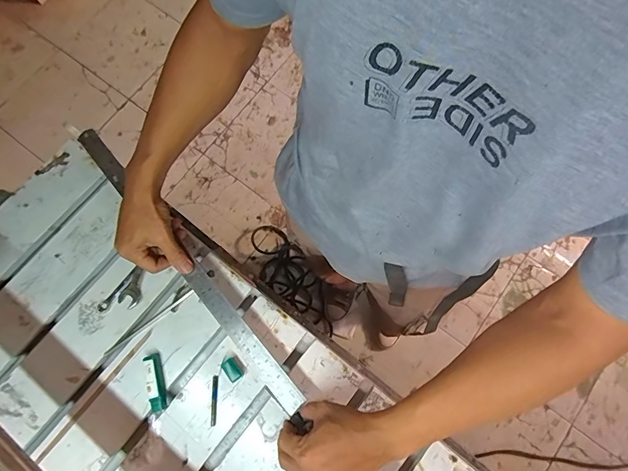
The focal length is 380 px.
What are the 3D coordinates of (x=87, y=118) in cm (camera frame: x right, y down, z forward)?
(-87.7, -45.3, 148.7)

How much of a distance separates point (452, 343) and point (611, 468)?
58.2 centimetres

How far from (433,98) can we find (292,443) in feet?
1.290

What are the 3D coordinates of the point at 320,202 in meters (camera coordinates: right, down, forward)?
(0.008, -0.039, 0.464)

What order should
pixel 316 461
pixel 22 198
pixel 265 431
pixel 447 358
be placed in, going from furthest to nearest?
pixel 447 358
pixel 22 198
pixel 265 431
pixel 316 461

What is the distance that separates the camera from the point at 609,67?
168 millimetres

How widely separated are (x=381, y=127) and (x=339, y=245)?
257mm

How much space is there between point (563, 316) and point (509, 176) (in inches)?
6.32

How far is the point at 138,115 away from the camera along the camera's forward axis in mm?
1539

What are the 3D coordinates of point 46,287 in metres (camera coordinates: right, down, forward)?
(-0.403, 0.079, 0.579)

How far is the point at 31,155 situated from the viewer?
146.6 centimetres

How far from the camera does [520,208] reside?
0.257 metres

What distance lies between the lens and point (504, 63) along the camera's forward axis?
19.7cm

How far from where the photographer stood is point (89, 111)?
150.3cm

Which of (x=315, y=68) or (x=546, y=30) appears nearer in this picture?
(x=546, y=30)

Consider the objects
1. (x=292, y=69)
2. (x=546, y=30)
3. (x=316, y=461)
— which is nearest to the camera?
(x=546, y=30)

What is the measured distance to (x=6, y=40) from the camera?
63.92 inches

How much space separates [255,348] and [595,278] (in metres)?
0.392

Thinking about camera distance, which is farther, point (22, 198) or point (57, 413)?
point (22, 198)

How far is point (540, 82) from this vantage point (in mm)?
191

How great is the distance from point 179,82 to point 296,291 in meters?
0.974

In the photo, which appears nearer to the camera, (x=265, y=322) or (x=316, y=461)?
(x=316, y=461)

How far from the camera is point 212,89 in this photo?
1.503ft
